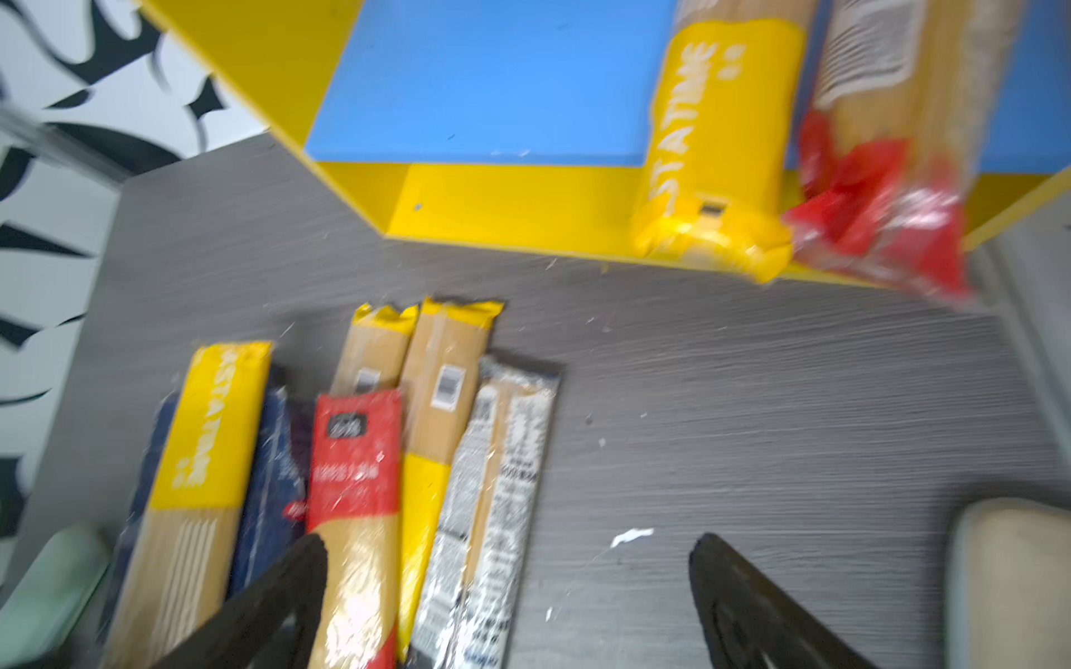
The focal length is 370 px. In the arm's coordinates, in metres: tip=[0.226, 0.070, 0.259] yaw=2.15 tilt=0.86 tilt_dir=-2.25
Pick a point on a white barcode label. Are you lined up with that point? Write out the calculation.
White barcode label: pixel (876, 29)
Spot straight below the gripper: (610, 497)
Gap right in the image ~ 0.156 m
Gap up in the image ~ 0.198 m
Image right, in the arm's axes = (cos(yaw), sin(yaw)) = (cos(2.15), sin(2.15)) = (-0.547, 0.837)
Image up, in the arm's axes = (-sin(yaw), cos(yaw)) = (-0.837, -0.547)
Move = gap right * image right + gap up * image up = 0.156 * (-0.547, 0.837) + 0.198 * (-0.837, -0.547) = (-0.251, 0.022) m
Goal = tip + move = (0.226, 0.070) + (-0.251, 0.022) = (-0.025, 0.092) m
Distance to move = sqrt((-0.251)**2 + 0.022**2) = 0.252 m
Lined up (within 0.02 m)? 0.252 >= 0.02, so no
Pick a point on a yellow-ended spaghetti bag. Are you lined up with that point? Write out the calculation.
Yellow-ended spaghetti bag: pixel (708, 207)
Spot straight below the gripper: (610, 497)
Gap right in the image ~ 0.076 m
Gap up in the image ~ 0.129 m
Image right, in the arm's axes = (cos(yaw), sin(yaw)) = (cos(2.15), sin(2.15)) = (-0.547, 0.837)
Image up, in the arm's axes = (-sin(yaw), cos(yaw)) = (-0.837, -0.547)
Move = gap right * image right + gap up * image up = 0.076 * (-0.547, 0.837) + 0.129 * (-0.837, -0.547) = (-0.150, -0.007) m
Goal = tip + move = (0.226, 0.070) + (-0.150, -0.007) = (0.076, 0.063) m
Distance to move = sqrt((-0.150)**2 + (-0.007)**2) = 0.150 m
Lined up (within 0.02 m)? 0.150 >= 0.02, so no
